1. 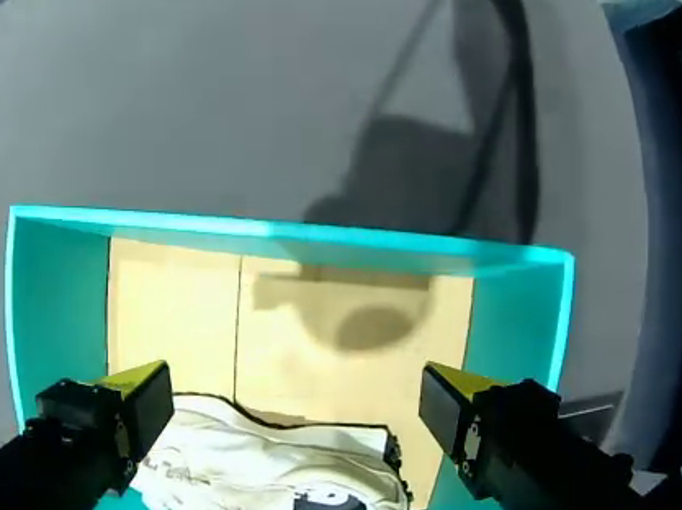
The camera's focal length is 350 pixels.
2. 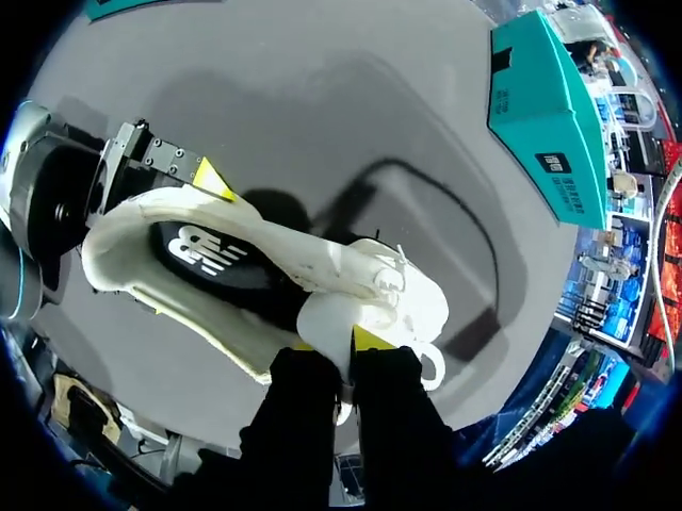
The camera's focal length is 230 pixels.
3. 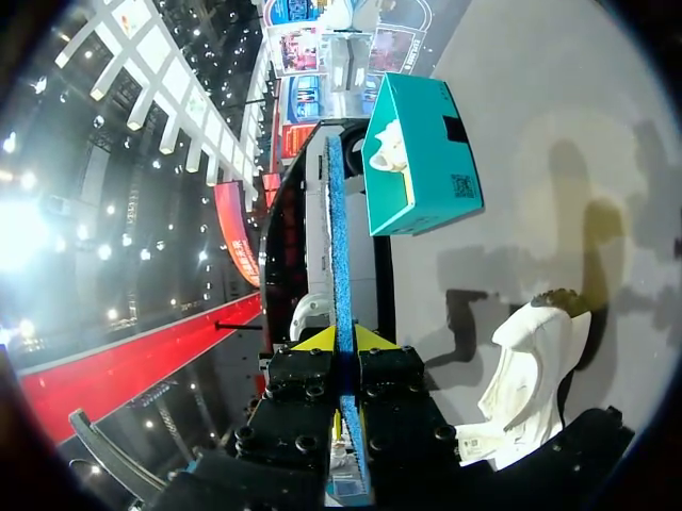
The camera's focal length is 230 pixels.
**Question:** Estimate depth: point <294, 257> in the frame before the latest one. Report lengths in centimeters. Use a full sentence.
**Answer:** The scene depth at point <294, 257> in the frame before the latest one is 13.1 cm.

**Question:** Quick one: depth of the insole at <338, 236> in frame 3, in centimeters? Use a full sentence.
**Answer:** The insole at <338, 236> in frame 3 lies at roughly 10.1 cm from the camera.

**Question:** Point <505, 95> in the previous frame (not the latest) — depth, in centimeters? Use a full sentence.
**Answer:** Point <505, 95> in the previous frame (not the latest) has a depth from the camera of 21.0 cm.

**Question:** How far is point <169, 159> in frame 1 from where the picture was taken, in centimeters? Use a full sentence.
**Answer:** From where the picture was taken, point <169, 159> in frame 1 is about 30.3 cm away.

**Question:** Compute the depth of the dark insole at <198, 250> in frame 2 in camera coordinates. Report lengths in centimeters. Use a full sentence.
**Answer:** The dark insole at <198, 250> in frame 2 has a depth from the camera of 13.9 cm.

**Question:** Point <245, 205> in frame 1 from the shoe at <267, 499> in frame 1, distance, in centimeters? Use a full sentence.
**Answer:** The distance separating point <245, 205> in frame 1 and the shoe at <267, 499> in frame 1 is roughly 24.8 cm.

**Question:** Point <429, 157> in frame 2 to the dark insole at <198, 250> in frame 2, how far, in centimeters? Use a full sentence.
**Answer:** A straight line from point <429, 157> in frame 2 to the dark insole at <198, 250> in frame 2 would be 24.2 cm long.

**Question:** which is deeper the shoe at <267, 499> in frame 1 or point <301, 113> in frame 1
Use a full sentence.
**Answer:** Seen from the camera, of the shoe at <267, 499> in frame 1 and point <301, 113> in frame 1 the further one is point <301, 113> in frame 1.

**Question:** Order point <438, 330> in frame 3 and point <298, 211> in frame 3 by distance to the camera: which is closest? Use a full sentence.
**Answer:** Of point <438, 330> in frame 3 and point <298, 211> in frame 3, nearest the camera position is point <438, 330> in frame 3.

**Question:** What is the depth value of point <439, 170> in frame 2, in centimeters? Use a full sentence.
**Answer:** The z-distance from the camera to point <439, 170> in frame 2 is 23.4 cm.

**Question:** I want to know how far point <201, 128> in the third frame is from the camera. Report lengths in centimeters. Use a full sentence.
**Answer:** The distance from the camera to point <201, 128> in the third frame is 467.3 cm.

